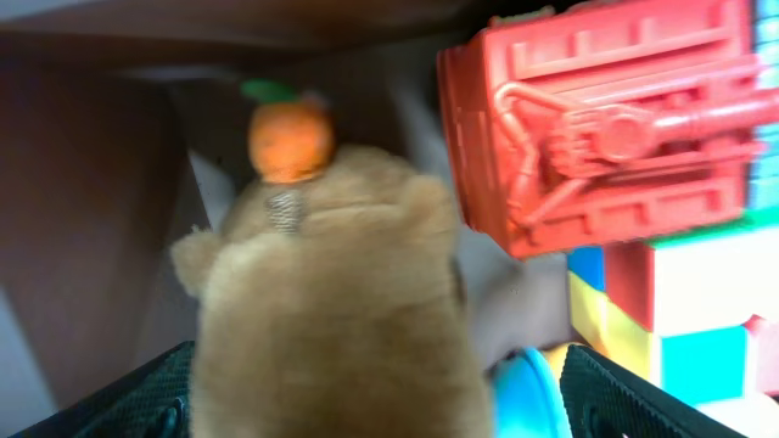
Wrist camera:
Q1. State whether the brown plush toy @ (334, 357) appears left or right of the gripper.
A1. Going by the photo, left.

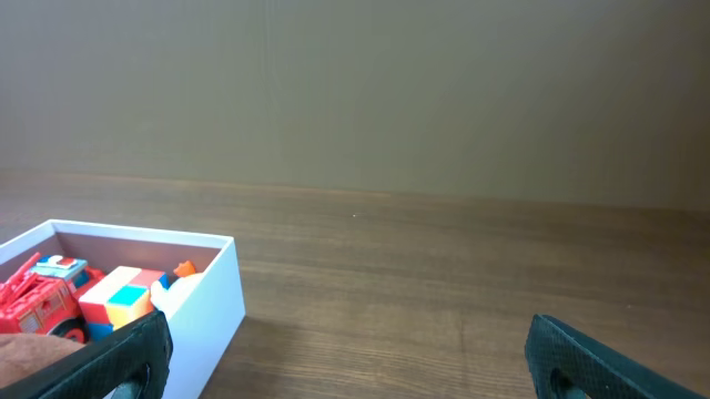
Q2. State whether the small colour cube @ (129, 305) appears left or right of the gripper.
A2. Going by the photo, left.

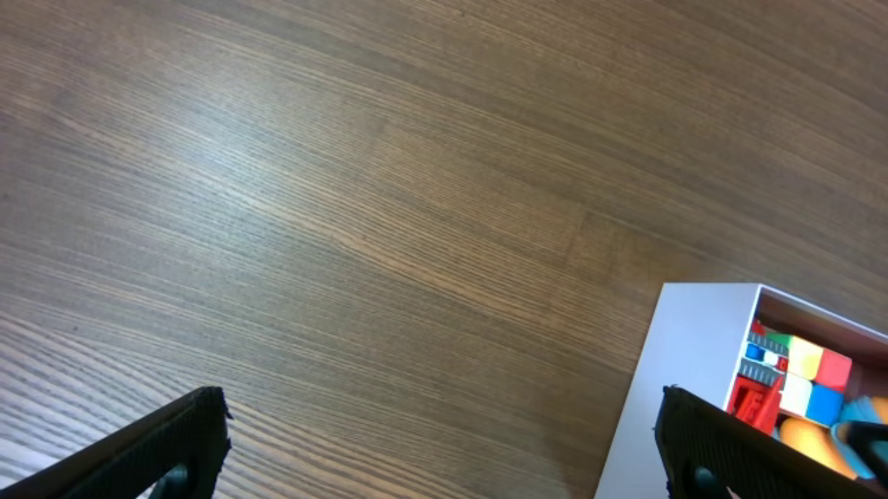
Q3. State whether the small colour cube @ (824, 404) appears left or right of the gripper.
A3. Going by the photo, right.

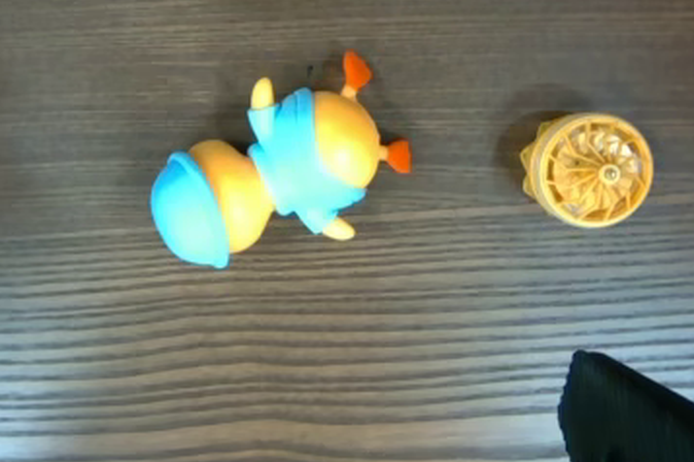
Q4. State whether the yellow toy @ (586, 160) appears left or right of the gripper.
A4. Going by the photo, right.

